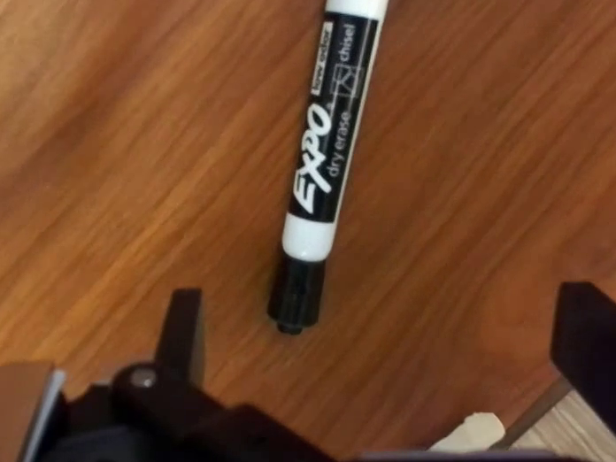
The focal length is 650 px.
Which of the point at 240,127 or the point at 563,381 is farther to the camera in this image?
the point at 563,381

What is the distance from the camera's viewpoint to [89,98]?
0.636ft

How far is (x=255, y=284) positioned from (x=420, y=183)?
0.066 meters

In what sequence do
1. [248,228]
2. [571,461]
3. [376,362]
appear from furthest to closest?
[376,362], [248,228], [571,461]

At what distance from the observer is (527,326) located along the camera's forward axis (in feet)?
0.808

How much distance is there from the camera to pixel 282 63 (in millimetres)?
201

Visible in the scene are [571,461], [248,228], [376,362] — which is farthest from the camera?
[376,362]

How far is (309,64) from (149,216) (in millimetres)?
70

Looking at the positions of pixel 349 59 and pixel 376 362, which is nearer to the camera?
pixel 349 59

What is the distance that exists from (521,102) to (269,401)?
0.446 ft

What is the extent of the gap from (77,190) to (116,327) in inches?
1.92

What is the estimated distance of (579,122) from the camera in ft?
0.736

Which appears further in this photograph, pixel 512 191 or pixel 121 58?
pixel 512 191

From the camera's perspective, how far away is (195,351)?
127 millimetres

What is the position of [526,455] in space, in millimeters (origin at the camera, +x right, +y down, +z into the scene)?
(34, 35, 102)

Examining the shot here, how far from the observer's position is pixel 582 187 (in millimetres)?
232

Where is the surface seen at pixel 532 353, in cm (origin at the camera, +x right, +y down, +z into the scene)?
(8.5, 4.6, 25.1)

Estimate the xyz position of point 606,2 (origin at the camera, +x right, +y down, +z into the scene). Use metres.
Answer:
(0.095, -0.073, 0.213)

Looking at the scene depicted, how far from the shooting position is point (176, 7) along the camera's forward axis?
19.0cm

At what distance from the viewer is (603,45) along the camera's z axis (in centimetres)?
21.7

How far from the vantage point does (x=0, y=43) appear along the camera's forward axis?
18.5 centimetres

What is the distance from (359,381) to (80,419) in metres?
0.147

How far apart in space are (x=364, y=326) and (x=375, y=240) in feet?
0.107
